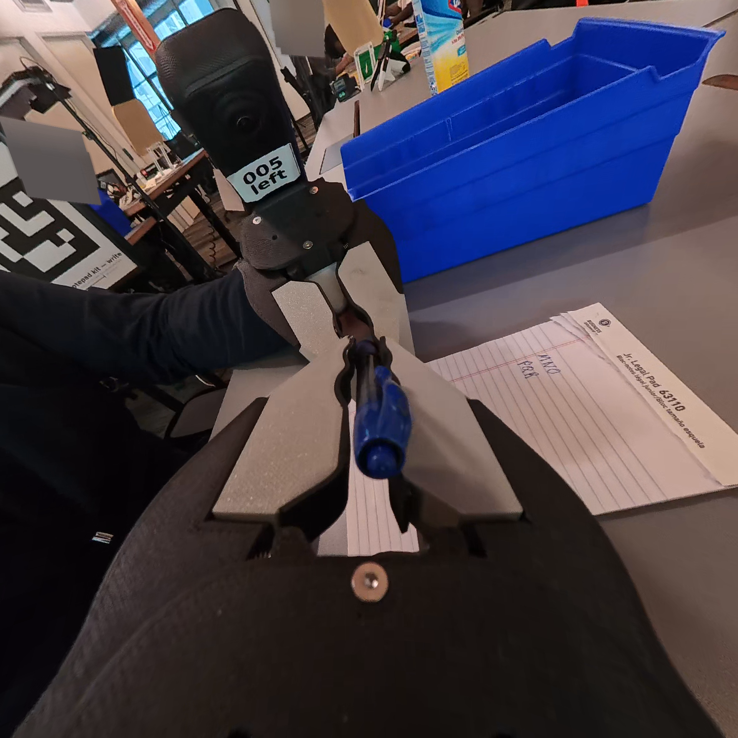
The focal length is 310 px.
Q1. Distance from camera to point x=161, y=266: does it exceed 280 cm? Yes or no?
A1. No.

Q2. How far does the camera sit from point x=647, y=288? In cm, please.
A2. Approximately 21.4 cm.

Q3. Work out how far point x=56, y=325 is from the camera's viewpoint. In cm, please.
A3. Approximately 33.1 cm.

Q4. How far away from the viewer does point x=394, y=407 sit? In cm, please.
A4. Approximately 6.5 cm.

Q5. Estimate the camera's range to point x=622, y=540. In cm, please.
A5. Approximately 14.1 cm.

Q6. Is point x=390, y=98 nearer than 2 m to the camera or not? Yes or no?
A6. Yes.

